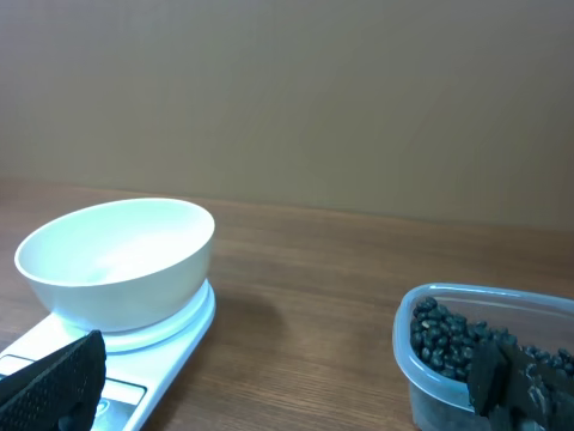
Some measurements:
end effector tip to the white scale at (150, 351) distance: 268 millimetres
lateral gap from the jaws to the bowl at (113, 262): left by 190 millimetres
end effector approach offset of the bowl at (113, 262): 272 millimetres
